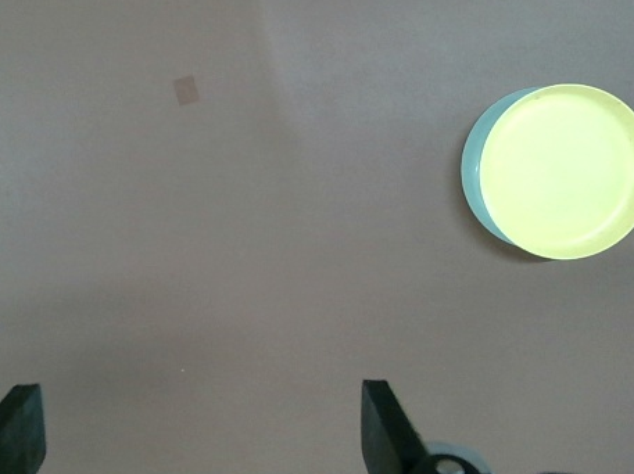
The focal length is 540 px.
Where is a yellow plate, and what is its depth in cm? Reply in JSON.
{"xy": [565, 165], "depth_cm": 57.8}
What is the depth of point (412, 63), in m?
0.593
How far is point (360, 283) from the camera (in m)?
0.603
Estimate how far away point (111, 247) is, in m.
0.608
